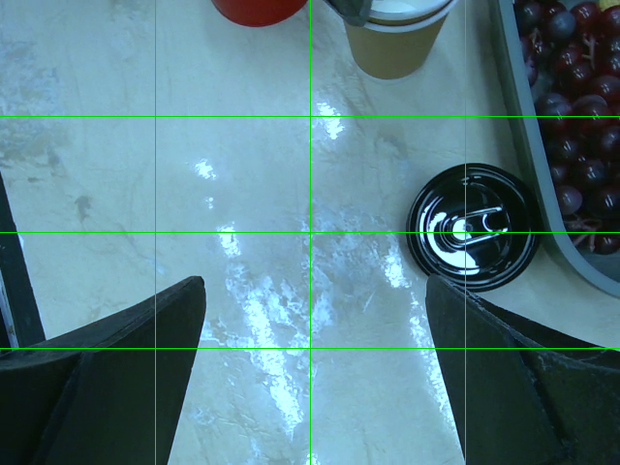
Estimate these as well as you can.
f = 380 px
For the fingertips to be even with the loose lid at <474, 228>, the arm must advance 10.2cm.
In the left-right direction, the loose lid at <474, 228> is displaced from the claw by 11.6cm right.
